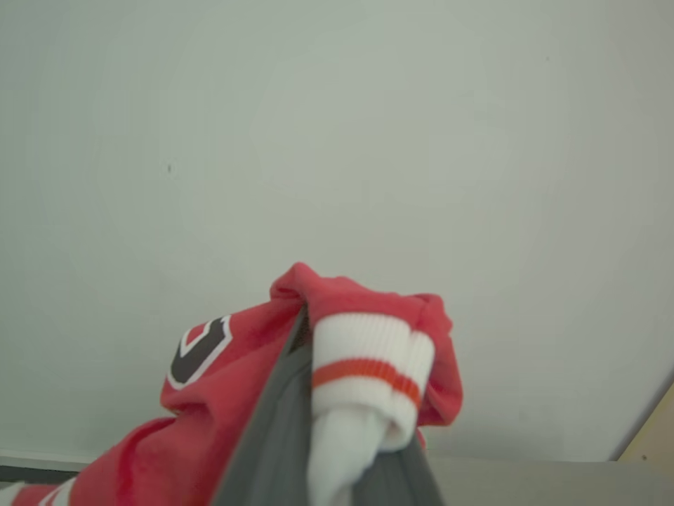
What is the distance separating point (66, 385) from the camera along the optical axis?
52.1 cm

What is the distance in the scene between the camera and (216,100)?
0.462m

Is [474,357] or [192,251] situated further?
[474,357]

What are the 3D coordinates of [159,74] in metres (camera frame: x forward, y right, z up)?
(0.441, -0.223, 0.224)

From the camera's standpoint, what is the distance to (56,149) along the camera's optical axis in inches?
17.29

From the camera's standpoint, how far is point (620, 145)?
1.904 feet

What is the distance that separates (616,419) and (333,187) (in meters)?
0.922

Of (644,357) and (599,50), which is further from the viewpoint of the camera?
(644,357)

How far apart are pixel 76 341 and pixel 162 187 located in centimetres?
27.6

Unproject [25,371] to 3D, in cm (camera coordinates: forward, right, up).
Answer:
(50.3, -48.5, -18.3)

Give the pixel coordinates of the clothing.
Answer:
(375, 365)

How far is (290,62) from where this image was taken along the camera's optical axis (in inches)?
18.36

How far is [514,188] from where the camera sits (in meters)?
0.575

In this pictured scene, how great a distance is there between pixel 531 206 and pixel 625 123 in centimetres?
21.0

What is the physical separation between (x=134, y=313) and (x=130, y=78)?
323mm

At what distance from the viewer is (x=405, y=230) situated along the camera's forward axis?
56.0cm

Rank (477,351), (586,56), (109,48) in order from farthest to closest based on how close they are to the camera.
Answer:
(477,351), (586,56), (109,48)

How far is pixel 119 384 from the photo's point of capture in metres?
0.539
